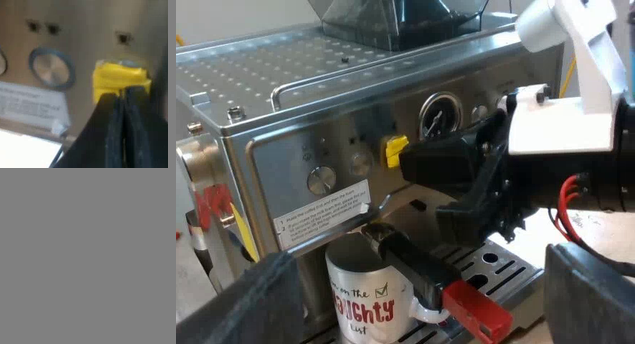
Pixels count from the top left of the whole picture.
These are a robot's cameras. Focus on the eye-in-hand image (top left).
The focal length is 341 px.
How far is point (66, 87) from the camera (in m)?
0.14
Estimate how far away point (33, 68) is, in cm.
13.7
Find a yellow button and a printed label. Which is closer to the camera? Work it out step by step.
Yellow button: pixel (118, 75), depth ≈ 12.1 cm
Printed label: pixel (0, 102), depth ≈ 15.8 cm
Comparison: 12.1 < 15.8
Answer: yellow button
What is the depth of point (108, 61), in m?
0.12
